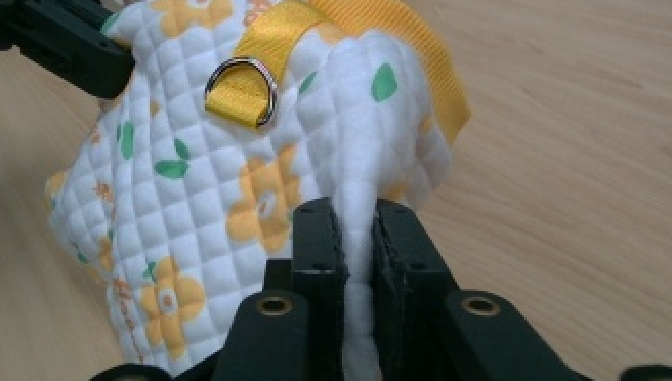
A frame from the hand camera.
The range from the camera to point x=169, y=316 is 118 millimetres.
The range from the camera to point x=562, y=353 is 190 millimetres.
The range from the camera to point x=1, y=207 is 276 millimetres.
The range from the camera to point x=121, y=54 is 162 millimetres.
The range from the camera to point x=21, y=15 is 155 millimetres.
The range from the camera to point x=437, y=271 is 72 millimetres.
Along the camera's viewing axis, point x=9, y=246 is 252 millimetres out.
